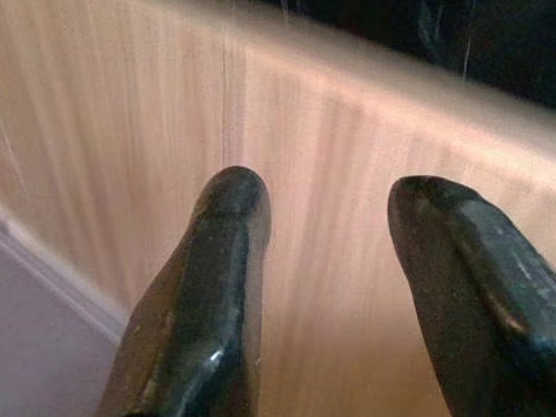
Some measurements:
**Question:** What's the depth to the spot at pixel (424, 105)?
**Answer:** ~11.6 inches.

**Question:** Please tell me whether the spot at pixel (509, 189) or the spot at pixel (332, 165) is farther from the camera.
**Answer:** The spot at pixel (332, 165).

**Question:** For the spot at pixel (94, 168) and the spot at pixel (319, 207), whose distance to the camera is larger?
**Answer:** The spot at pixel (94, 168).

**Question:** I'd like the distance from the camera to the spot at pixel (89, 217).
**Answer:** ~29.1 inches.

